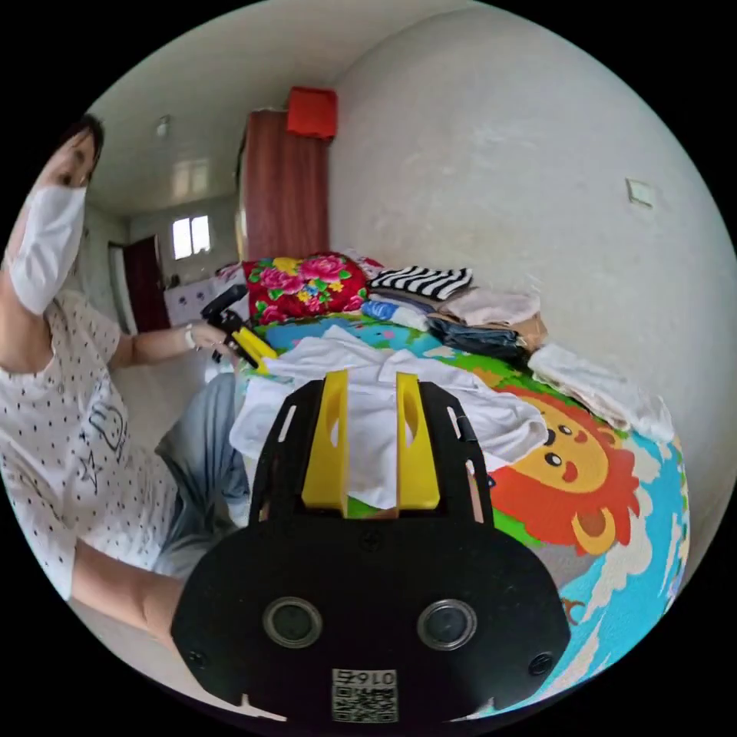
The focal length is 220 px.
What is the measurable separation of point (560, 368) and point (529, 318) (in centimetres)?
26.2

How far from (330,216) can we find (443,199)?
53.01 inches

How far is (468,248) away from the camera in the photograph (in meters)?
1.029

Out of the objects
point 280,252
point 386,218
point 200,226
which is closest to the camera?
point 386,218

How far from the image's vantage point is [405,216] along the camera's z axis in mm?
1258

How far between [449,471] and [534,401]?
60.0 centimetres

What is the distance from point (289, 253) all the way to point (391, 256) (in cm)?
100.1

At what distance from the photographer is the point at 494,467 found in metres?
0.290

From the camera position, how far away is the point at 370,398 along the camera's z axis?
500 millimetres

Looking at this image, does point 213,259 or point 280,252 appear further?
point 213,259

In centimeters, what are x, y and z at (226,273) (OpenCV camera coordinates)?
(-98.8, -68.9, 119.2)

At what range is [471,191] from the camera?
0.855 meters

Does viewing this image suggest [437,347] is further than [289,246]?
No

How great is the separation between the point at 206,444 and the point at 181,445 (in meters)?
0.091

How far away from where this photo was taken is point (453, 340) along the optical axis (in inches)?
33.02

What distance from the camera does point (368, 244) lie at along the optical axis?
5.327ft

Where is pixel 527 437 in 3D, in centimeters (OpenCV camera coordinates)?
(29.6, 12.0, 34.2)

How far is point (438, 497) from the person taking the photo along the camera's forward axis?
6.0 cm

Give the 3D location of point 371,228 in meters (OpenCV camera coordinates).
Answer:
(-0.006, -1.194, 1.538)

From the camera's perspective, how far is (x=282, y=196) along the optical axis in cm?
149.5

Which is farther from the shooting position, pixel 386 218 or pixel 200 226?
pixel 200 226

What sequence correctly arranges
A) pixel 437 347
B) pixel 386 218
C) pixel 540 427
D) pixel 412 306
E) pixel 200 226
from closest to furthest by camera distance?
pixel 540 427 < pixel 437 347 < pixel 412 306 < pixel 386 218 < pixel 200 226

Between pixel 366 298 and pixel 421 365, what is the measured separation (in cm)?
90.7
